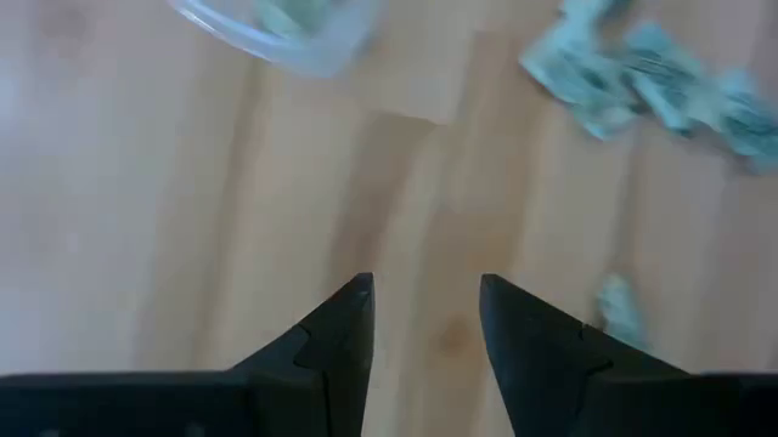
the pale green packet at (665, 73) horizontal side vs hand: right
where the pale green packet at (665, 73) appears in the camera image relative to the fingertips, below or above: above
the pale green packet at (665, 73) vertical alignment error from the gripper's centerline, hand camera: up 5.9 cm
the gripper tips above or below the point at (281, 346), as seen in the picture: above
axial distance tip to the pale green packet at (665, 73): 9.6 cm
